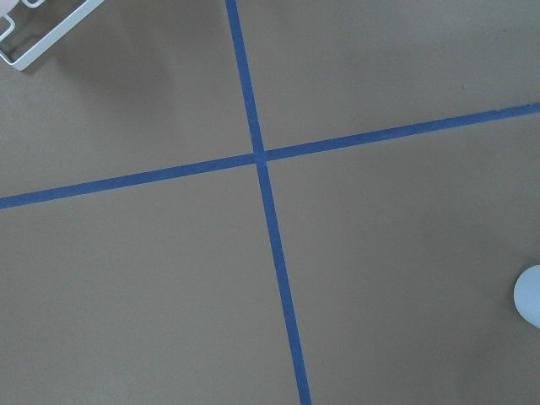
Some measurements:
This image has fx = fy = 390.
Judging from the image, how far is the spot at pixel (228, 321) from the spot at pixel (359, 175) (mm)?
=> 183 mm or so.
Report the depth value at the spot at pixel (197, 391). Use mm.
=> 358 mm from the camera.
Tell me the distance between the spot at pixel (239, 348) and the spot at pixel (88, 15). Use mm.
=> About 342 mm apart.
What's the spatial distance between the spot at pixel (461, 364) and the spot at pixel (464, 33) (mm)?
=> I'd say 316 mm.
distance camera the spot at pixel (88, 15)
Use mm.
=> It's 368 mm away.
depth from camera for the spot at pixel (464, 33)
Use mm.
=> 378 mm from the camera.
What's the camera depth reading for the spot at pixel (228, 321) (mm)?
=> About 361 mm.
